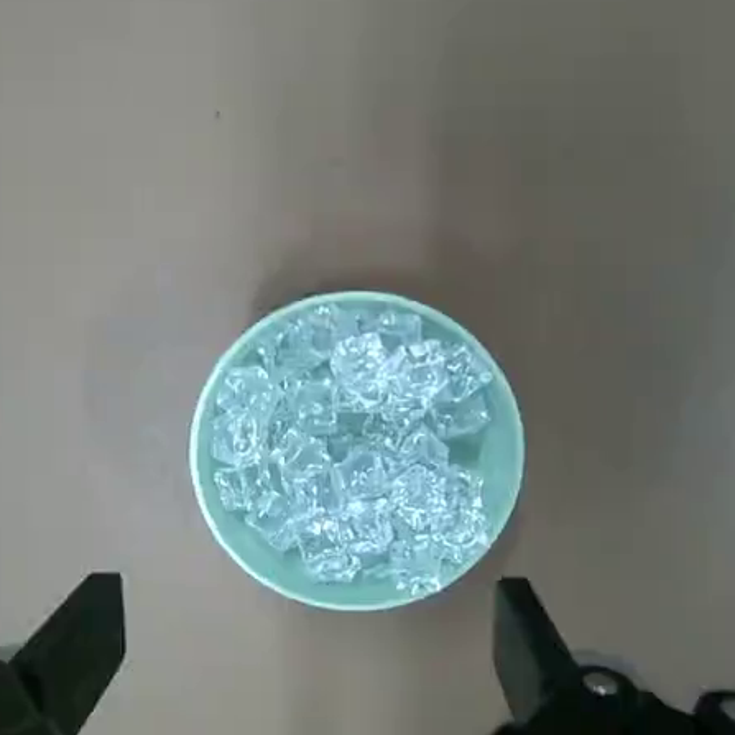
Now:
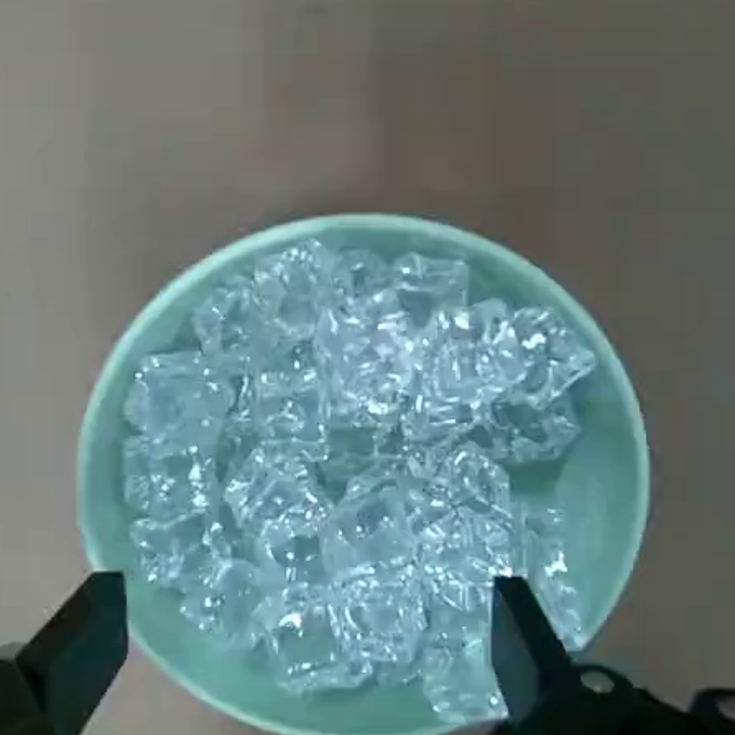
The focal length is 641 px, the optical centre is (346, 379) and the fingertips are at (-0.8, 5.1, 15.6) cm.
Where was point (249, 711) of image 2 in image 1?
[284, 585]
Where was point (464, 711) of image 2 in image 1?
[415, 588]
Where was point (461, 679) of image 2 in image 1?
[411, 565]
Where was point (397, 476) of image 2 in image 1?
[378, 446]
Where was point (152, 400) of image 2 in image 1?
[233, 394]
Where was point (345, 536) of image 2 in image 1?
[345, 481]
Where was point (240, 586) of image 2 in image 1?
[281, 509]
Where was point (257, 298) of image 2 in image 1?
[298, 334]
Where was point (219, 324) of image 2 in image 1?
[274, 350]
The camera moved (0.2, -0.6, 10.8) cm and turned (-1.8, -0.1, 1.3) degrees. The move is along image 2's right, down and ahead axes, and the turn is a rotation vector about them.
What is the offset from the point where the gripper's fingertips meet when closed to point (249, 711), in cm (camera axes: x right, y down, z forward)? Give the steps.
In image 1: (284, 585)
Lens distortion: small
Corrected for the turn = (284, 585) rotated by (1.8, 0.1, -1.3) degrees = (290, 564)
Shift in y = 564 - 711 = -147 px
Pixels from centre = 564 - 379 = 185 px
Depth = (focal length · move down - pixels from centre · move ahead) / shift = (641 · (-0.6) - 185 · 10.8) / (-147) = (-384.6 - 1998) / (-147) = -2382.6 / (-147) = 16.2 cm
Right of the camera = (x - centre x) · depth / focal length = (249 - 346) · 16.2 / 641 = -2.5 cm
Down from the camera = (y - centre y) · depth / focal length = (711 - 379) · 16.2 / 641 = 8.4 cm
Offset = (right, down, depth) - fingertips = (-2.5, 8.4, 16.2) - (-0.8, 5.1, 15.6) = (-1.7, 3.3, 0.6) cm
Between the fingers? no
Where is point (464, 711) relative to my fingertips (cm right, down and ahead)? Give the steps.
In image 1: (415, 588)
Lens distortion: small
Corrected for the turn = (415, 588) rotated by (1.8, 0.1, -1.3) degrees = (420, 564)
Shift in y = 564 - 711 = -147 px
Pixels from centre = 564 - 379 = 185 px
Depth = (focal length · move down - pixels from centre · move ahead) / shift = (641 · (-0.6) - 185 · 10.8) / (-147) = (-384.6 - 1998) / (-147) = -2382.6 / (-147) = 16.2 cm
Right of the camera = (x - centre x) · depth / focal length = (464 - 346) · 16.2 / 641 = 3.0 cm
Down from the camera = (y - centre y) · depth / focal length = (711 - 379) · 16.2 / 641 = 8.4 cm
Offset = (right, down, depth) - fingertips = (3.0, 8.4, 16.2) - (-0.8, 5.1, 15.6) = (3.8, 3.3, 0.6) cm
Between the fingers? no
